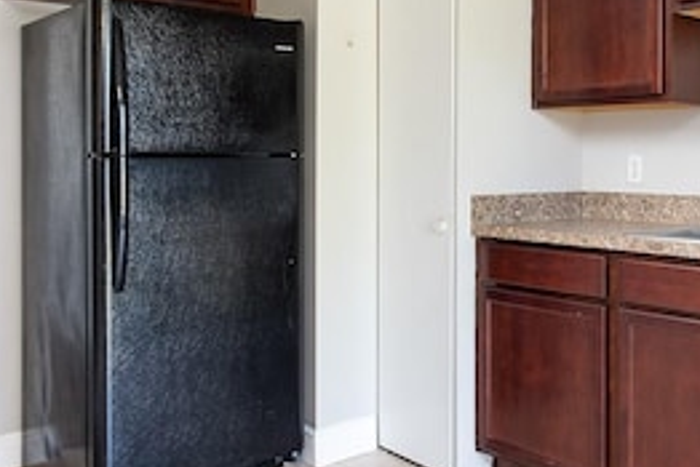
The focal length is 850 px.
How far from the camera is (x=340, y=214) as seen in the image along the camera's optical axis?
3.32 meters

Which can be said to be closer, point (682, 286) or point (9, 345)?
point (682, 286)

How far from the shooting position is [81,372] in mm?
2951

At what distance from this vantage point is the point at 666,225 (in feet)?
9.66

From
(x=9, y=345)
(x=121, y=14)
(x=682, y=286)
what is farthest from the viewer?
(x=9, y=345)

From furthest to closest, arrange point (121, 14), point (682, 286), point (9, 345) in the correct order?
point (9, 345) → point (121, 14) → point (682, 286)

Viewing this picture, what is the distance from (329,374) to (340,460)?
1.08 ft

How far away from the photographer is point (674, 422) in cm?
241

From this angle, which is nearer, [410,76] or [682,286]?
[682,286]

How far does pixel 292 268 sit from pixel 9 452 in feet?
4.11

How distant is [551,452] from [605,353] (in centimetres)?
42

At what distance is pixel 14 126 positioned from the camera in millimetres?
3376

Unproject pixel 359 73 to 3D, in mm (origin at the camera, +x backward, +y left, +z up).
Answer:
(-3309, -46, 630)

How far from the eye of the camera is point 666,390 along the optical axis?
2.43 meters

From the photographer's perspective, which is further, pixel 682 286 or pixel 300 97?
pixel 300 97

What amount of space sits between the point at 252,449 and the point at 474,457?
0.79m

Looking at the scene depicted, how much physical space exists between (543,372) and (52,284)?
1.71m

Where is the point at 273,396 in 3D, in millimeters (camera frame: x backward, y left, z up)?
(-3229, 255, -577)

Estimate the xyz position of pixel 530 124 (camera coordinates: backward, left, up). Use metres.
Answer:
(-3.15, -0.69, 0.42)

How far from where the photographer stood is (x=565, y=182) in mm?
3275

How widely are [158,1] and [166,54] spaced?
609mm

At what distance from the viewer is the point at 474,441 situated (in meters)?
3.09

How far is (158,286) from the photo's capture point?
9.67 ft
